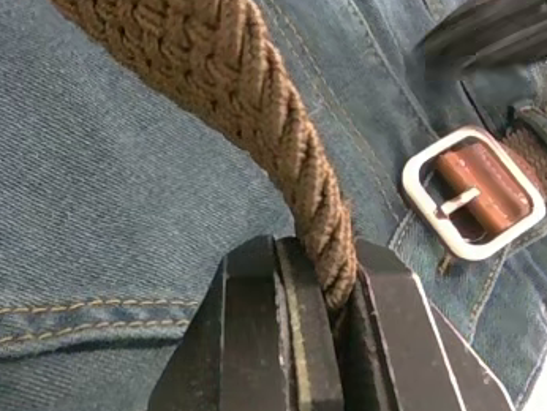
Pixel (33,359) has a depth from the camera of 15 centimetres.
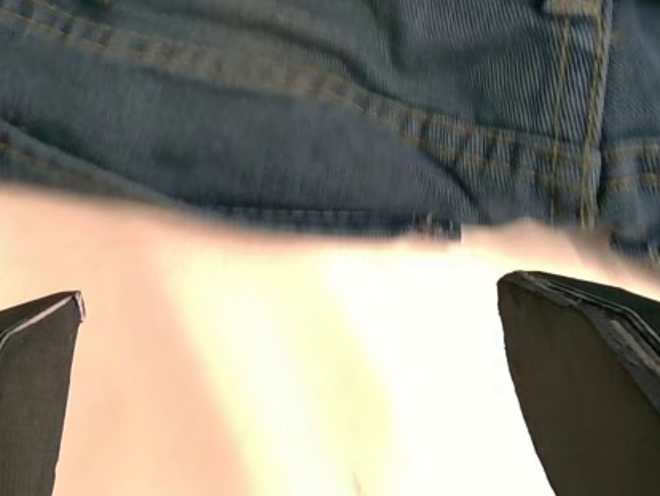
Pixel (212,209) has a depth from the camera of 19 centimetres.
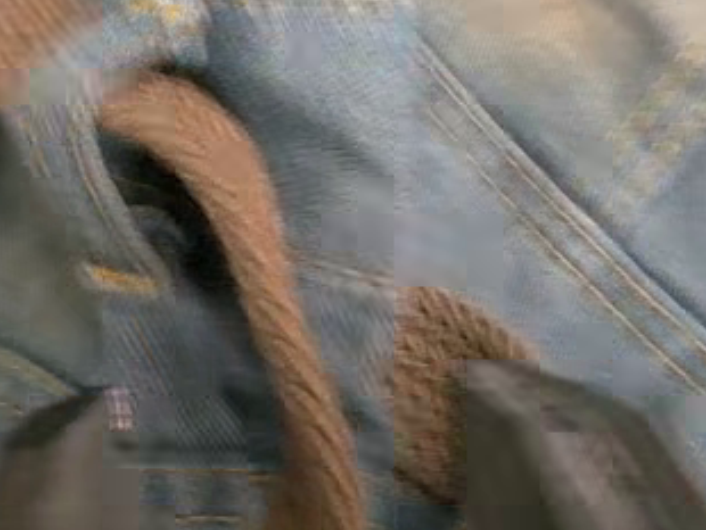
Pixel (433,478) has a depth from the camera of 10 centimetres.
